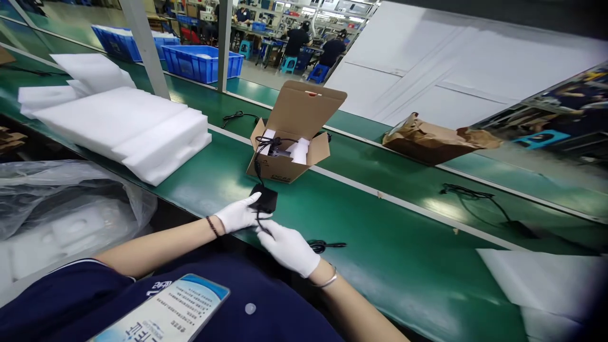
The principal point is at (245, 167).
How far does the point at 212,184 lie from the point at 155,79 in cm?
58.0

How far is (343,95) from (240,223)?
45.1 centimetres

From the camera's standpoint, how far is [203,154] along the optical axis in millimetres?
623

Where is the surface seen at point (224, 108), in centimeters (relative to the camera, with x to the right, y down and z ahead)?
(-14.3, -54.1, 101.4)

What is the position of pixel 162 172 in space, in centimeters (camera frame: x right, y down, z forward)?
(-22.8, 1.4, 40.6)

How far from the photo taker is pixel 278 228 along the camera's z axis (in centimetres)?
29.3

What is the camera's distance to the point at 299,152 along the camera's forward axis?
423 mm

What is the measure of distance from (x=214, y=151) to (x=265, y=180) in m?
0.282

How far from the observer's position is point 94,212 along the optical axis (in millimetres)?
696

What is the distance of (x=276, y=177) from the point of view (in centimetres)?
48.0

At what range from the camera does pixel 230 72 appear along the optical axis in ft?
3.571

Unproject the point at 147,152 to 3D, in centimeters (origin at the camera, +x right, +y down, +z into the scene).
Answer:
(-22.8, -5.0, 34.3)

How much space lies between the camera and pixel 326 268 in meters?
0.244

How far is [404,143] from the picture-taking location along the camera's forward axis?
74.7cm

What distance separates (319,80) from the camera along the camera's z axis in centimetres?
362.8

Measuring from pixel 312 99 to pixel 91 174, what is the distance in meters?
0.747
